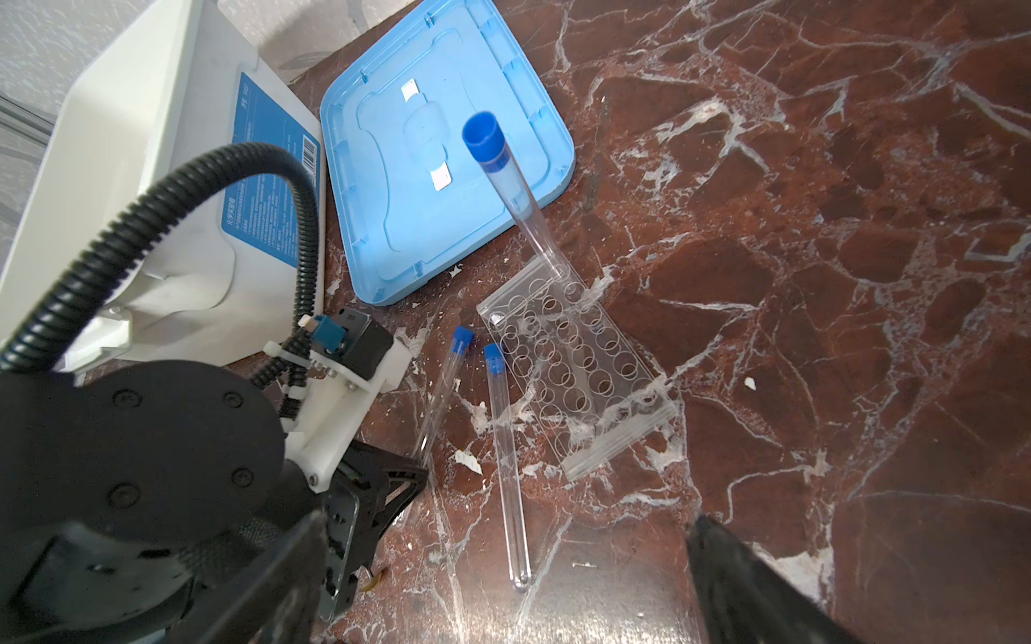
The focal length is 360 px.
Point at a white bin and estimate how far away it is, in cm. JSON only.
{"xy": [180, 88], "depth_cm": 28.8}
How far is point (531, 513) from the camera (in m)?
0.258
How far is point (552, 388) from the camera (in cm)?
27.4
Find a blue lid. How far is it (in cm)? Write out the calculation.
Pixel: (420, 209)
Endpoints: (335, 199), (534, 71)
Apparent size = sqrt((534 - 335)^2 + (199 - 71)^2) = 237 px
Real size: about 25.4 cm
Depth = focal length * real size / apparent size = 360 * 25.4 / 237 = 38.6 cm
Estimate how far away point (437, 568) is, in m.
0.275
